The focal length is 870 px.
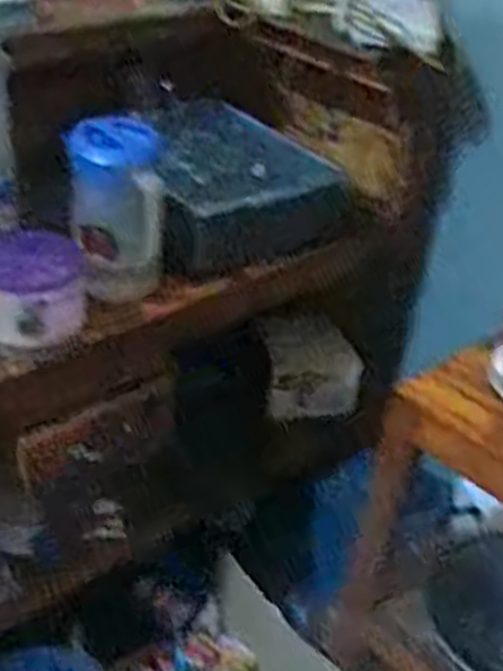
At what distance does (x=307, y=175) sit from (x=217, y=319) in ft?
0.932

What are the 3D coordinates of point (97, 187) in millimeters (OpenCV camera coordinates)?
(-215, -204, 1234)

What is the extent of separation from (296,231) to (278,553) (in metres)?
0.606

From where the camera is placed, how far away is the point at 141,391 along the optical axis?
1244 millimetres

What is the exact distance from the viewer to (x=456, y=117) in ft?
4.918

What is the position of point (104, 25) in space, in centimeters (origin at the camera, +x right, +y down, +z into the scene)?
(-23.9, -49.9, 146.3)

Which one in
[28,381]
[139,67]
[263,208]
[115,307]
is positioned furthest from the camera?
[139,67]

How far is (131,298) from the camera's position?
1.249 m

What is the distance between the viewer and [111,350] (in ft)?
3.807

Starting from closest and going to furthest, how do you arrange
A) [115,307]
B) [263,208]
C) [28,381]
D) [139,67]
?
[28,381]
[115,307]
[263,208]
[139,67]

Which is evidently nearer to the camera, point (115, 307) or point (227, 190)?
point (115, 307)

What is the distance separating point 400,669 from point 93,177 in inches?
37.96

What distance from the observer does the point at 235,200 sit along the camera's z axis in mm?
1352

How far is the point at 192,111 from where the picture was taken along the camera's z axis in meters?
1.413

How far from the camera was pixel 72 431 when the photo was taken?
122.3 centimetres

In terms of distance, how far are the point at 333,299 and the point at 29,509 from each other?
687 mm

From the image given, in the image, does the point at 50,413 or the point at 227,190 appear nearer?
the point at 50,413

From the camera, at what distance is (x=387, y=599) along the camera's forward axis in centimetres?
153.2

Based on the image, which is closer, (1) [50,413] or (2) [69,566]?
(1) [50,413]

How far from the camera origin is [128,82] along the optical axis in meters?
1.598

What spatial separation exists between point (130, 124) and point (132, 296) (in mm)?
231

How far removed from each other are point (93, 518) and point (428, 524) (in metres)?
0.581

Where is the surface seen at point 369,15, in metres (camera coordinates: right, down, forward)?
(0.178, -0.481, 1.374)
